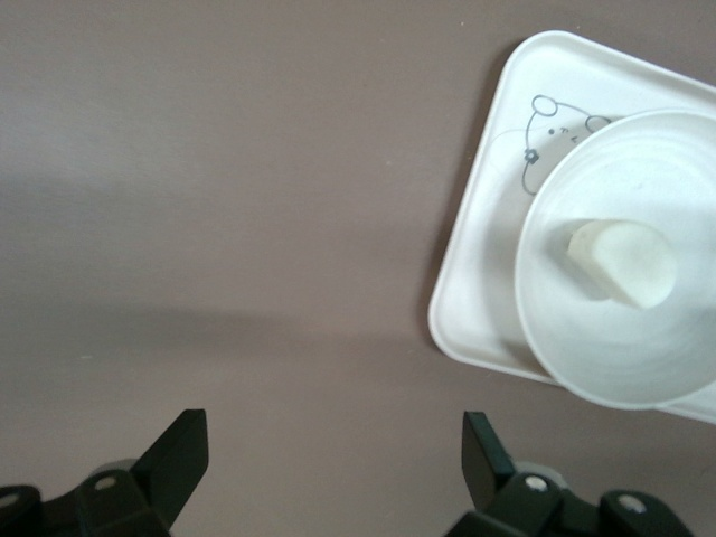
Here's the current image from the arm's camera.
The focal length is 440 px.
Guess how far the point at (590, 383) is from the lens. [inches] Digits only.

12.3

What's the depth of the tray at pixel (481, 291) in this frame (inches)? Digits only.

11.7

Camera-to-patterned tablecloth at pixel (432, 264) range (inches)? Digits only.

not in frame

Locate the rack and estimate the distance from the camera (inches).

no rack in this image

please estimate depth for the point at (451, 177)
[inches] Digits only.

11.3

